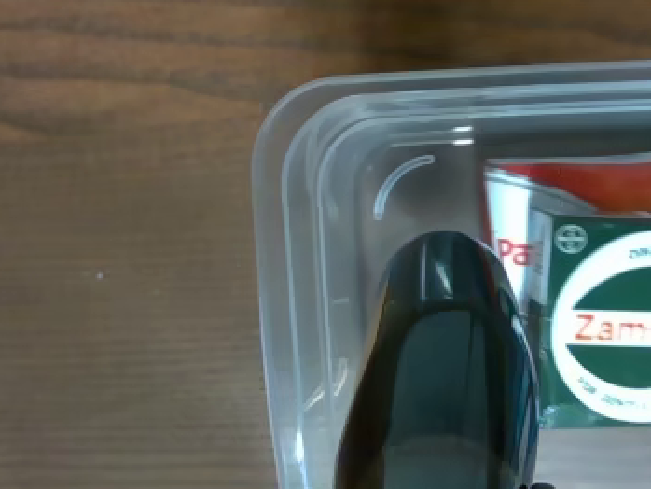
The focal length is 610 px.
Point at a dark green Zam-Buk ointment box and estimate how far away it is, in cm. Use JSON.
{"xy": [642, 286], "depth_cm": 16.6}
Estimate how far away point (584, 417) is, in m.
0.177
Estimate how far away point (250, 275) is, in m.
0.236
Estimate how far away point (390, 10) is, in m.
0.214
